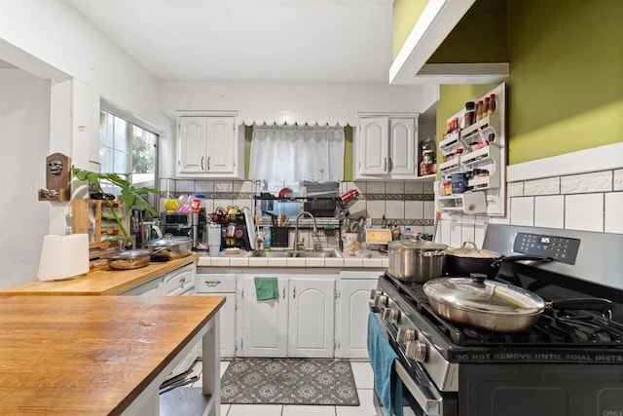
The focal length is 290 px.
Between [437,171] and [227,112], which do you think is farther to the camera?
[227,112]

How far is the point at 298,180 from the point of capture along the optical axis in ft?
10.0

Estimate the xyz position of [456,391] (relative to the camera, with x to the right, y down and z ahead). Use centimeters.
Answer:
(38, 48, 75)

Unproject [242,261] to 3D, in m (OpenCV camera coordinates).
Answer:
(-0.57, 0.44, 2.37)

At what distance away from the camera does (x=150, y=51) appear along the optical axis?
234cm

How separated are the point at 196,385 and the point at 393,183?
2510mm

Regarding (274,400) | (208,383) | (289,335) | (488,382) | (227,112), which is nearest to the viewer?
(488,382)

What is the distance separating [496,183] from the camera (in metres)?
1.51

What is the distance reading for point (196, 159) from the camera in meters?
2.84

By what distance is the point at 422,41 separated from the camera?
119cm

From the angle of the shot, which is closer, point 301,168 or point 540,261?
point 540,261

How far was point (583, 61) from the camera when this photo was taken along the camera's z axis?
1.07 m

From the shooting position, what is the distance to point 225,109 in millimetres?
2857

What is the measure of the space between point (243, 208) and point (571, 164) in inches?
103

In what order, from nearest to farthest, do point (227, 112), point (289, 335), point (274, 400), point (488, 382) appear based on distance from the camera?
point (488, 382), point (274, 400), point (289, 335), point (227, 112)

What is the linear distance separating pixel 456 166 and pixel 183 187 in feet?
8.83

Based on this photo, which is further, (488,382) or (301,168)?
(301,168)

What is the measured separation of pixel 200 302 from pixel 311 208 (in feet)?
6.54

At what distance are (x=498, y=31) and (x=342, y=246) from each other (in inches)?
81.3

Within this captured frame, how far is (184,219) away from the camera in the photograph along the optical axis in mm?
2812

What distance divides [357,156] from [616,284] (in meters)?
2.17

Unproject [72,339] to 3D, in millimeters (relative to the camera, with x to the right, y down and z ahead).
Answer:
(-665, 365, 797)

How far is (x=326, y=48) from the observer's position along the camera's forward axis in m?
2.26
